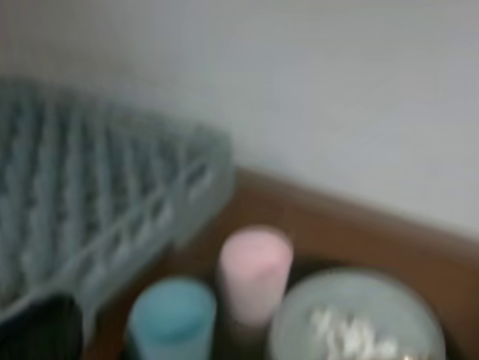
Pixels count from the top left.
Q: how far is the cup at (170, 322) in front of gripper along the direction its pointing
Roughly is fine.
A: I'd say 11 inches.
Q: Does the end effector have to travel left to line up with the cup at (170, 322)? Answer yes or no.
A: yes
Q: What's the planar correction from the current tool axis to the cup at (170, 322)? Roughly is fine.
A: Go 5 inches left and 11 inches down.
